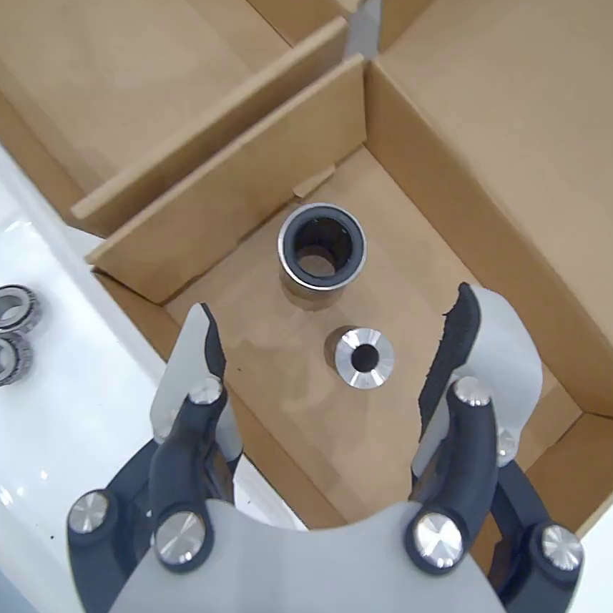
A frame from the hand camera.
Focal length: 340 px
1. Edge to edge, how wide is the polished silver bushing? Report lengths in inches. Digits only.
1.5
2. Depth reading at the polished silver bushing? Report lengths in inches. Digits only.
8.2
